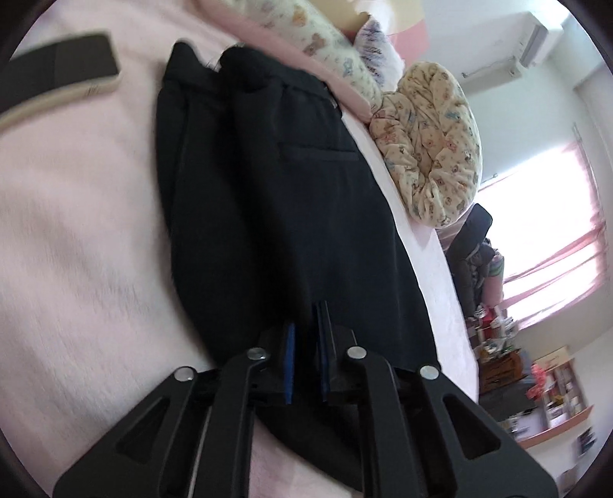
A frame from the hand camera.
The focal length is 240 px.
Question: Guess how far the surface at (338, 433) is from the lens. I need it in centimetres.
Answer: 10

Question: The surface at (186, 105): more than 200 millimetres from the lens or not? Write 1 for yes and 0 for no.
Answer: 0

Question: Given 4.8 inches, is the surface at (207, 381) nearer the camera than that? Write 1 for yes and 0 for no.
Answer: 1

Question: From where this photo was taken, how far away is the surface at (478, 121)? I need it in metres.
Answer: 1.70

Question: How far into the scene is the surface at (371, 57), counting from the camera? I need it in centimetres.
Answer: 68

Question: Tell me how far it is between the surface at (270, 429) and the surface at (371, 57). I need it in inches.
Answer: 42

